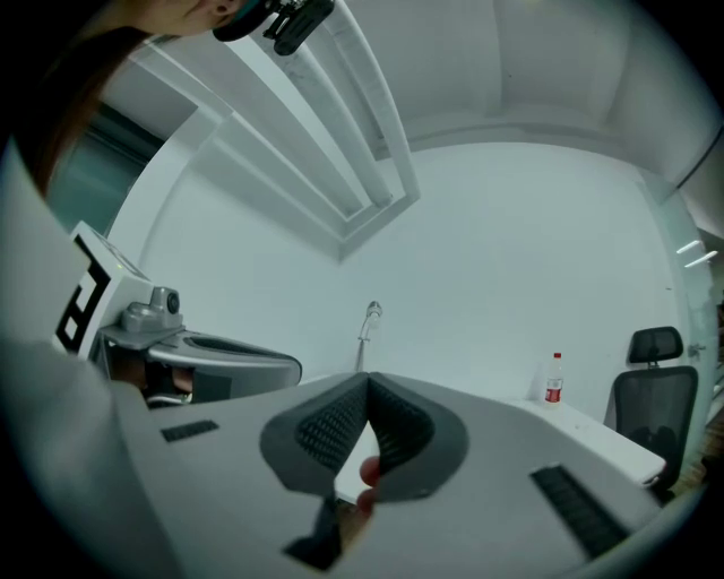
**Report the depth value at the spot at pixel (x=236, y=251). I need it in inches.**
Roughly 21.4 inches.

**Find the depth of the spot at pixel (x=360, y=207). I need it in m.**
Roughly 1.149 meters.

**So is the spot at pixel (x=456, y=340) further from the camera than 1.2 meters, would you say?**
Nope.

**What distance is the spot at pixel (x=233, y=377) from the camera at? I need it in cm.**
Roughly 7.9 centimeters.

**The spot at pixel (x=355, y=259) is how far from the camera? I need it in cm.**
Roughly 105.7 centimeters.

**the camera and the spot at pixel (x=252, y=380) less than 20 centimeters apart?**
Yep.

